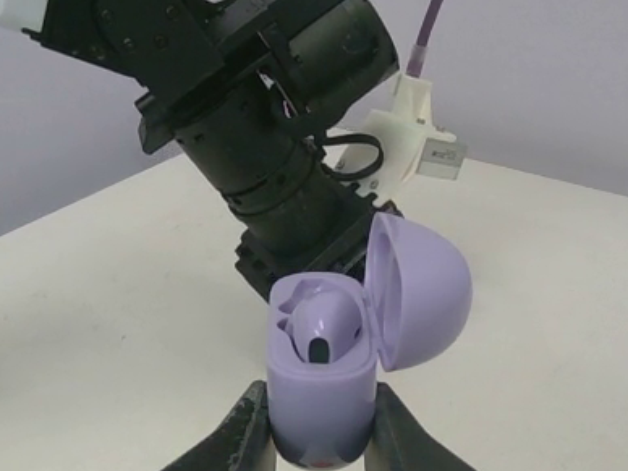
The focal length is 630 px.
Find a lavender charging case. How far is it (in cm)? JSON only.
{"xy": [335, 326], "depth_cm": 11.1}
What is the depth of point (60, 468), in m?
0.412
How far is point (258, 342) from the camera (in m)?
0.492
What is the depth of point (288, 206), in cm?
35.1
